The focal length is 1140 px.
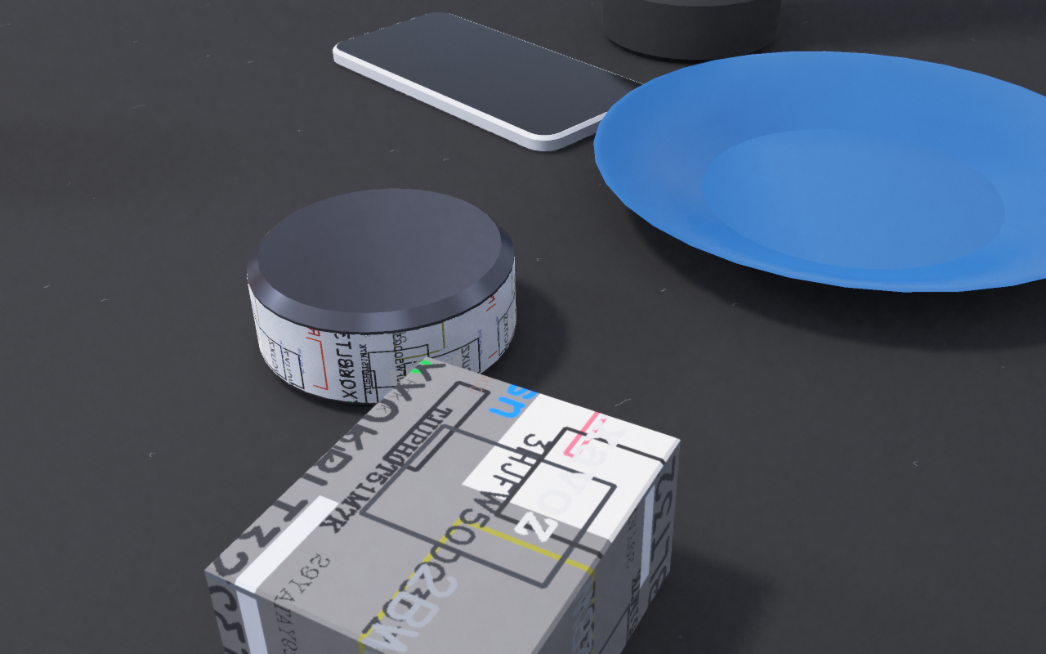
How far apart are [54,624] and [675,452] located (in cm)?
15.9

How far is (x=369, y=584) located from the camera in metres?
0.232

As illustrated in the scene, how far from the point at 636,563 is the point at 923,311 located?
0.178 metres

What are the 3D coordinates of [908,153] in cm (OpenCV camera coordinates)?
(16.2, -7.3, 47.9)

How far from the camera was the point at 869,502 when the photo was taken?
1.030 feet

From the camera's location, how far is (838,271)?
39.7cm

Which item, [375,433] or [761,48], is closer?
[375,433]

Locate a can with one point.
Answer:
[381,292]

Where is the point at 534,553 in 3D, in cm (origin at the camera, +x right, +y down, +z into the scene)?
(0.2, 4.7, 23.8)

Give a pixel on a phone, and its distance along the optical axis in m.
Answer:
(488, 78), 0.542 m

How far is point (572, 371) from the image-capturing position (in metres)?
0.365

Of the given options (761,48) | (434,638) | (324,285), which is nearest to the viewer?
(434,638)

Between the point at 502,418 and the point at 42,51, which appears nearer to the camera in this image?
the point at 502,418

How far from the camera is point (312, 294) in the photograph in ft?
1.116

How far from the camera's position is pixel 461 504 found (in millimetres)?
250

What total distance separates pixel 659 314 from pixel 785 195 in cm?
9.5

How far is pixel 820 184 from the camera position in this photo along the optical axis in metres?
0.458

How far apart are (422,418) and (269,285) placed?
94 millimetres

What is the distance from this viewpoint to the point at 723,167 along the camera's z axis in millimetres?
472
